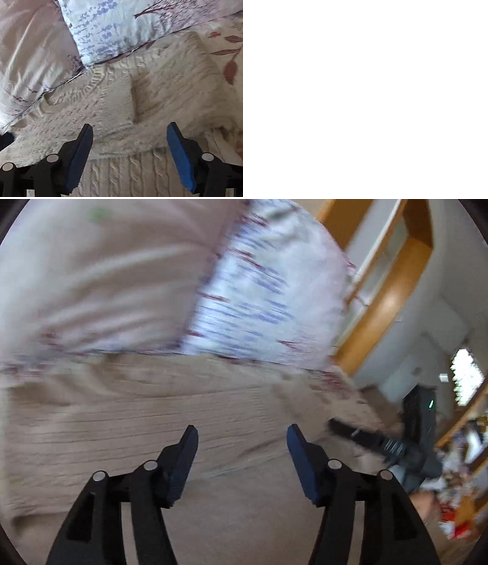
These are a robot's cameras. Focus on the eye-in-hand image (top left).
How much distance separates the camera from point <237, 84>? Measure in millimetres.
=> I'd say 144 mm.
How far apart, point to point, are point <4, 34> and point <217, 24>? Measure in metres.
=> 0.438 m or so.
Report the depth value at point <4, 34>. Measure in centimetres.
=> Approximately 28.0 cm.
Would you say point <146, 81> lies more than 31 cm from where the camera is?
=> No
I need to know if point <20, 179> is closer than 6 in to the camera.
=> Yes
